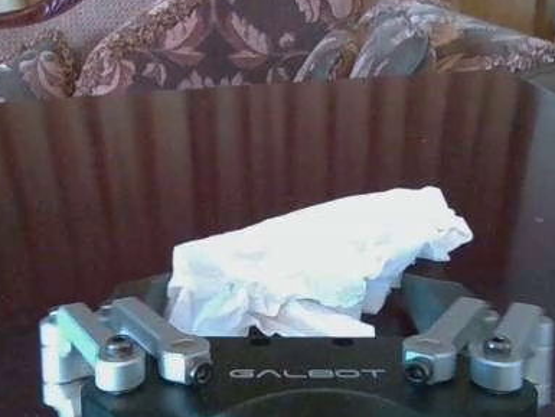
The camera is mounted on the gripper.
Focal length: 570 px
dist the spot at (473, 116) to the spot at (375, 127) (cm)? 8.0 cm
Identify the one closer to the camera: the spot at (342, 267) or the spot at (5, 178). The spot at (342, 267)
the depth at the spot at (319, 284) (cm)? 21.7 cm
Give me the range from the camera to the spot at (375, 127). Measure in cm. 40.8 cm
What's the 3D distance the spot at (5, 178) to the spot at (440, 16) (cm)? 107.9 cm
